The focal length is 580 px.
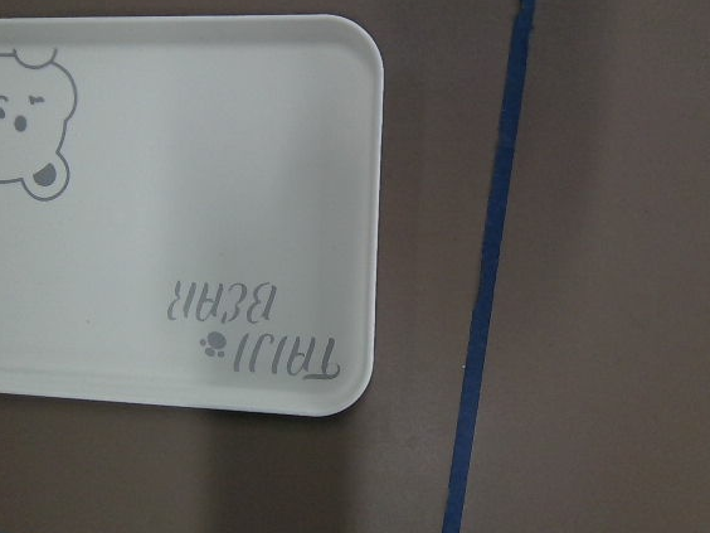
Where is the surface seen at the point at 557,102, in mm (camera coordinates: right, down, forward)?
(110, -89, 320)

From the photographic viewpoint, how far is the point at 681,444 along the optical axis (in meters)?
0.329

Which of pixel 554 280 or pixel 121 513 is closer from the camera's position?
pixel 554 280

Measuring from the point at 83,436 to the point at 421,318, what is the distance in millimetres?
222

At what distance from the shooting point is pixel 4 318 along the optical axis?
1.173ft

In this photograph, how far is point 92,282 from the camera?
0.351m

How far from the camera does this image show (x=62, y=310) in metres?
0.354

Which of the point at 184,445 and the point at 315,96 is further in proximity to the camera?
the point at 184,445

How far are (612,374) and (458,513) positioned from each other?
0.389ft

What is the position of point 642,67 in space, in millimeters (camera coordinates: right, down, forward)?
(154, -107, 315)

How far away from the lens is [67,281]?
1.155 feet

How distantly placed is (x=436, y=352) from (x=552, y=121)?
143mm

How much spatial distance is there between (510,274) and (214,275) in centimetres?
17.1

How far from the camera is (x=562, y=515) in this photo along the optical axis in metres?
0.338

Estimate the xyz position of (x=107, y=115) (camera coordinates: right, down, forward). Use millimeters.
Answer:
(-147, -90, 341)

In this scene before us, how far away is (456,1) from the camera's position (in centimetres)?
32.0

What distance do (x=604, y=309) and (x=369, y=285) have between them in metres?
0.131

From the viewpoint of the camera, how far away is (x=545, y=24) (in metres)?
0.317

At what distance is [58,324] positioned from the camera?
1.164 feet

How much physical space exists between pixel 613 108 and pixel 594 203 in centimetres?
5.2
